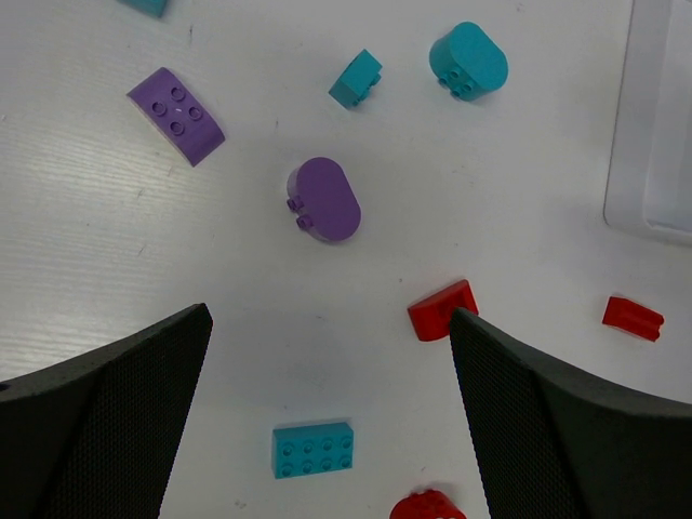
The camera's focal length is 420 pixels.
Question: Suppose the picture is mirrored top-to-bottom. Is the teal brick at (x=313, y=449) then to the right or left of the purple brick at (x=176, y=101)?
A) left
B) right
Answer: B

Question: Cropping slivers off the image's upper edge, which object is lost sooner, the teal brick at (x=313, y=449) or the purple brick at (x=176, y=101)?
A) the purple brick
B) the teal brick
Answer: A

Question: If a robot that mixes up left and right were told to grab the one on the left in this view, which of the purple brick at (x=176, y=101) or the teal brick at (x=313, y=449) would it grab?
A) the teal brick
B) the purple brick
Answer: A

